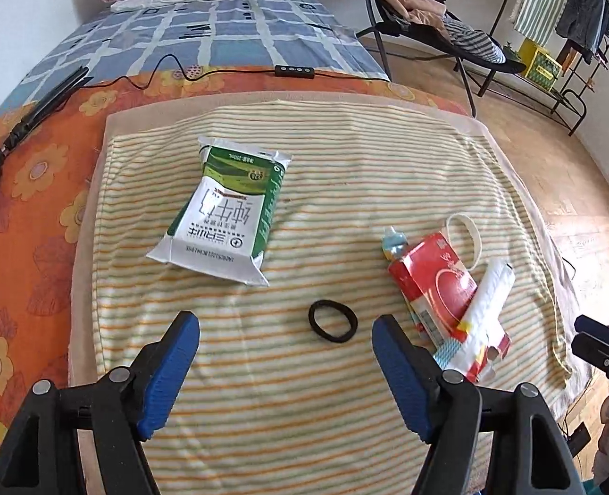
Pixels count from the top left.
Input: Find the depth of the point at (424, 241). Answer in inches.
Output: 10.3 inches
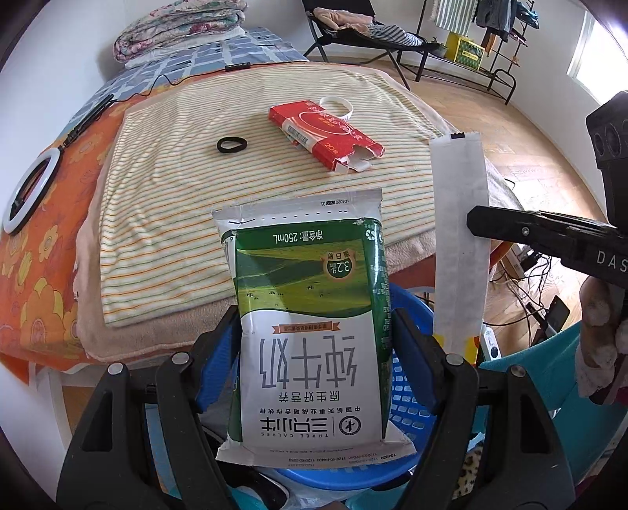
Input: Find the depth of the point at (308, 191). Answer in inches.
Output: 10.2 inches
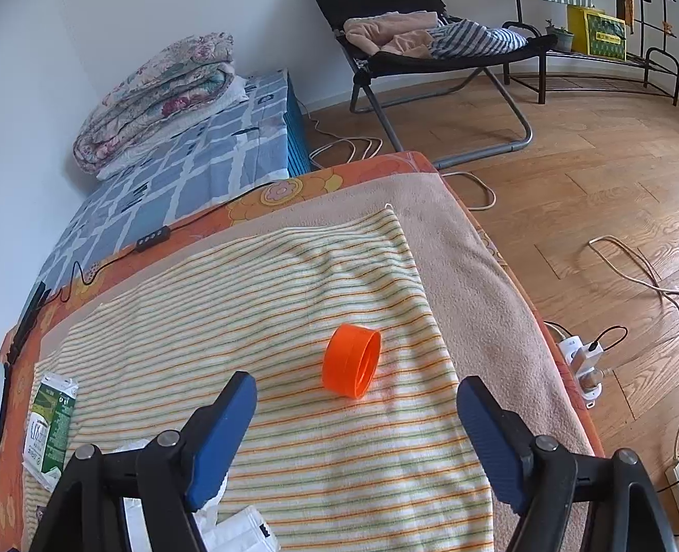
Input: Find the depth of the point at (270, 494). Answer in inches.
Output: 6.8 inches
